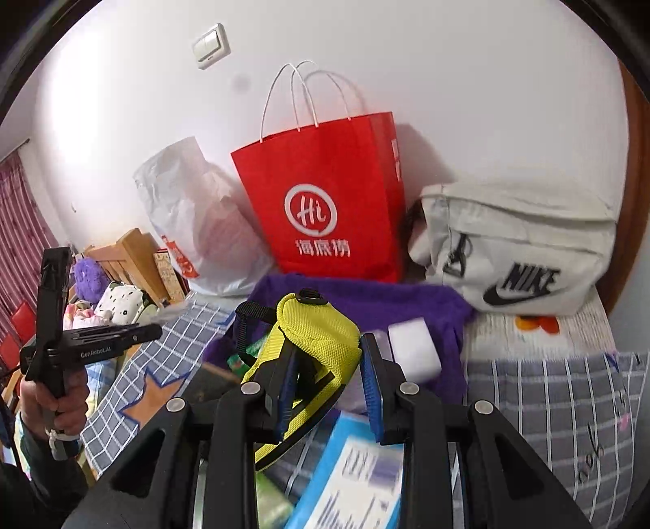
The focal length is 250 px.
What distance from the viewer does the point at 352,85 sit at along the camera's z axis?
31.2cm

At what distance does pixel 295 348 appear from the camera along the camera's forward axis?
0.101 metres

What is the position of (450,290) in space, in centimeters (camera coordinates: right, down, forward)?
(16.9, 1.9, 32.3)

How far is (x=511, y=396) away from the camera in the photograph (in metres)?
0.216

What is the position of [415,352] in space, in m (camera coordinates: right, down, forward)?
(0.100, 0.089, 0.273)

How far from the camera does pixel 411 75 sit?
27.1cm

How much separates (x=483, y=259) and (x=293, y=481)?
35.7cm

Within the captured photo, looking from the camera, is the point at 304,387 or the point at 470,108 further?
the point at 470,108

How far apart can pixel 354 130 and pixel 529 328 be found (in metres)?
0.365

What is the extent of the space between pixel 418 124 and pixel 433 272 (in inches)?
9.26

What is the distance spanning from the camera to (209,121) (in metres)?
0.424

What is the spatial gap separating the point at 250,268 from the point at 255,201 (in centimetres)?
13.7

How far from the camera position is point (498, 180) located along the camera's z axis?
1.037 feet

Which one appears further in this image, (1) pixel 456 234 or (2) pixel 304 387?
(1) pixel 456 234

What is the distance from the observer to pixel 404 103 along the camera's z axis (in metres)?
0.306

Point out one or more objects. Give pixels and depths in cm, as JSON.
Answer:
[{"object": "white foam block", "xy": [414, 350], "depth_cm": 27.6}, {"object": "yellow pouch", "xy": [321, 330], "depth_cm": 11.0}, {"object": "soft grey canvas bag", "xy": [516, 248], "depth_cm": 25.2}]

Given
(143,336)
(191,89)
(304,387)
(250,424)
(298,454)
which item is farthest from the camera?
(191,89)

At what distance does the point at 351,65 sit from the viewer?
0.288 m
